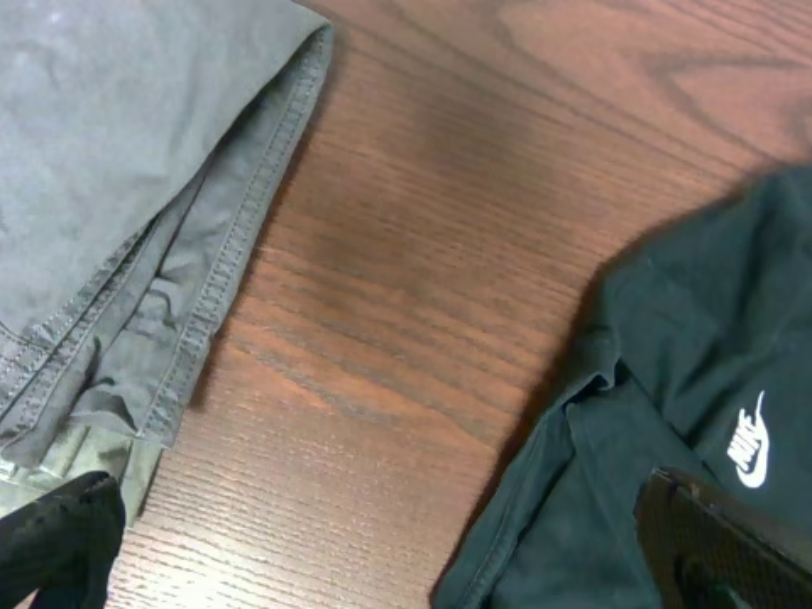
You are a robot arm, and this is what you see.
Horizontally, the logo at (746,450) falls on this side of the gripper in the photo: right
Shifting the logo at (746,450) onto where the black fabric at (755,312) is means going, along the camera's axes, 1 cm to the right, 7 cm up and 1 cm forward.
